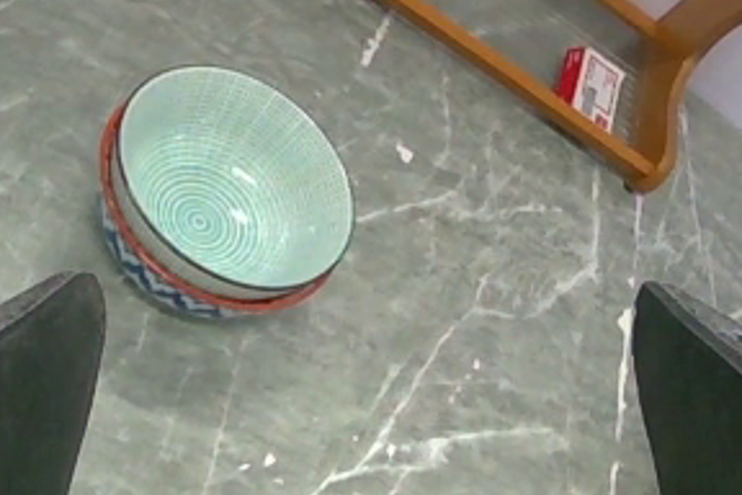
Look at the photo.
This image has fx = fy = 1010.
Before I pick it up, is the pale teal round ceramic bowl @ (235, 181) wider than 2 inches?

Yes

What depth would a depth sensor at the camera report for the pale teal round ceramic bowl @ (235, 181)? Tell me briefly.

18.2 inches.

